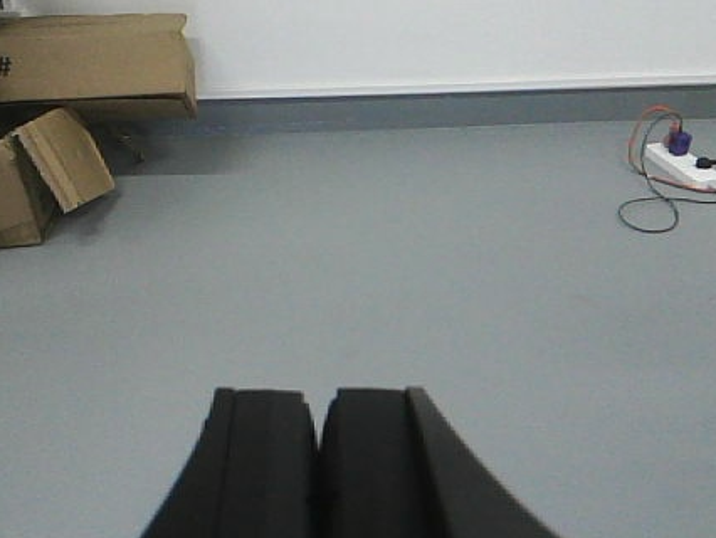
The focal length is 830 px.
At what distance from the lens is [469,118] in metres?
2.37

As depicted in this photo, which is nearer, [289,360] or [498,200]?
[289,360]

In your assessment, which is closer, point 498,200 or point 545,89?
point 498,200

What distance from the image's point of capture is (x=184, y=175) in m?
2.13

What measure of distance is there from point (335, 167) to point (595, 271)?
731mm

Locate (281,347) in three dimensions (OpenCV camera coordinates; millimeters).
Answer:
(-143, 146, 1560)

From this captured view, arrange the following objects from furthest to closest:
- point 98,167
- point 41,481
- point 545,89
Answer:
point 545,89 > point 98,167 > point 41,481

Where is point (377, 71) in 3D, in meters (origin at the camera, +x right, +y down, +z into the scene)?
(0.054, -0.545, 2.278)

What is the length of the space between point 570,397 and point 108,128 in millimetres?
1410

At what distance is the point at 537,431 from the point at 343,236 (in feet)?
2.24

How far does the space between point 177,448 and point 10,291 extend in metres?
0.61

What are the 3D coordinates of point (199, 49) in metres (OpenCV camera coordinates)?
(-0.426, -0.590, 2.200)

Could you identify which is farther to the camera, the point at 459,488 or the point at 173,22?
the point at 173,22

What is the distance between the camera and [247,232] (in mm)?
1899

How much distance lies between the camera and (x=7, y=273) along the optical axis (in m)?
1.76

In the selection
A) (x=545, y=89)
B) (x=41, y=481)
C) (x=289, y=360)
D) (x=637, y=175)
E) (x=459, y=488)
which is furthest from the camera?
(x=545, y=89)

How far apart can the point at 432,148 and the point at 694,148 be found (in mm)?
689

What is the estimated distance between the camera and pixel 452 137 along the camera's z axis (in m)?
2.32

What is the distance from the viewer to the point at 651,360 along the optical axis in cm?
154.1

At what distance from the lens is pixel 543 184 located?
209.2 cm

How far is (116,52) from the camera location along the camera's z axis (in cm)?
190.8

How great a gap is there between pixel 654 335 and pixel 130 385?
0.97 m

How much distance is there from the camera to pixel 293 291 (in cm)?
170.7
